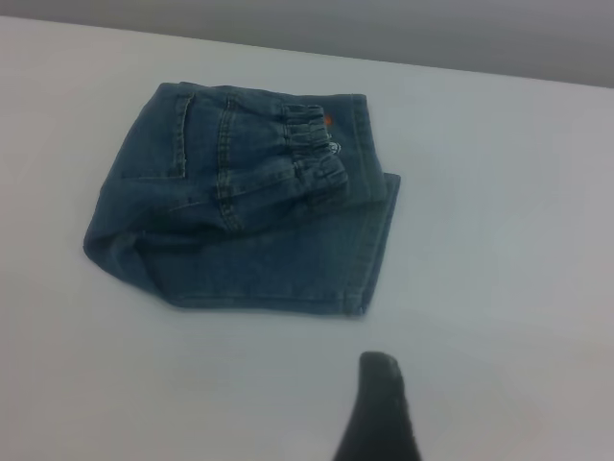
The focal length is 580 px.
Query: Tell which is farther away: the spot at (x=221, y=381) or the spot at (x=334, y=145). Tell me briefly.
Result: The spot at (x=334, y=145).
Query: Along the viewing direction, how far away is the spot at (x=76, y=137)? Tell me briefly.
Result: It's 65.4 cm away.
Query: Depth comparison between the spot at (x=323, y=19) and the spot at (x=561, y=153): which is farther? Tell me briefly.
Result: The spot at (x=323, y=19).
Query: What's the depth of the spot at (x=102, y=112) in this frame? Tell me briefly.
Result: Somewhere near 68.4 cm.
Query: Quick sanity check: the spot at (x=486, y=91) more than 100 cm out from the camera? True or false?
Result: False.
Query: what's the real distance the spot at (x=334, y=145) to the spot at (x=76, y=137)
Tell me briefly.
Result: My estimate is 29.3 cm.
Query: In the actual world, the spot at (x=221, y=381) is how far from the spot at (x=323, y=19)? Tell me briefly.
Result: That's roughly 53.8 cm.
